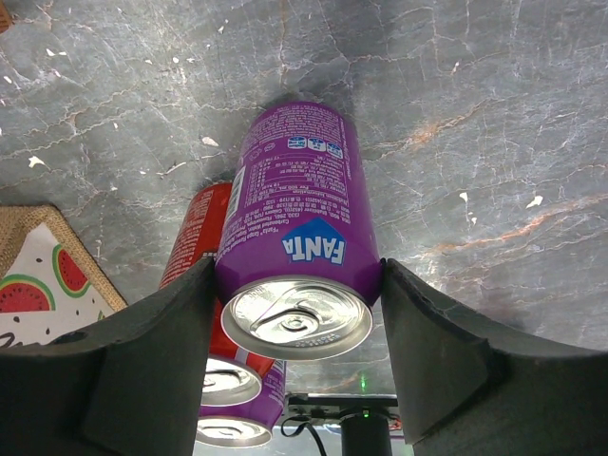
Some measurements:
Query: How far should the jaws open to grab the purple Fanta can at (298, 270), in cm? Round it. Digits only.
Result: 6
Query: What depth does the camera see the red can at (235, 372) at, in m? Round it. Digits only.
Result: 0.16
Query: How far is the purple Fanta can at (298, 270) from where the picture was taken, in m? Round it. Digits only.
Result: 0.12
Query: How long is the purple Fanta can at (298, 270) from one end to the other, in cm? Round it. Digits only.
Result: 12
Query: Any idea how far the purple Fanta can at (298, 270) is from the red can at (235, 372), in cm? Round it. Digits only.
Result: 7
